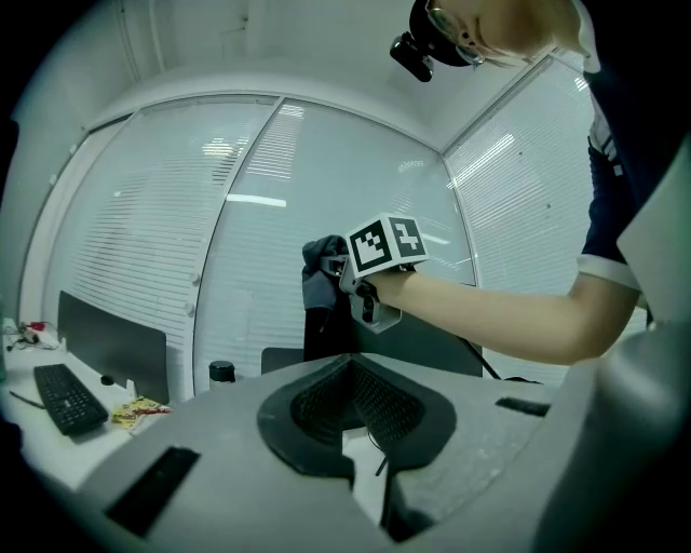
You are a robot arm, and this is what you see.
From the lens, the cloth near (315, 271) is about 0.330 metres away.
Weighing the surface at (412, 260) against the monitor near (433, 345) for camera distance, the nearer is the surface at (412, 260).
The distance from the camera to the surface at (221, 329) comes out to 0.408 metres.
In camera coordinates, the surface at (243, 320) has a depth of 0.438 metres.
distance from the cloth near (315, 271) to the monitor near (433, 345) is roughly 0.370 metres
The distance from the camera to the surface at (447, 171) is 1.040 metres.
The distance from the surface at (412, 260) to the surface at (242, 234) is 0.546 metres.
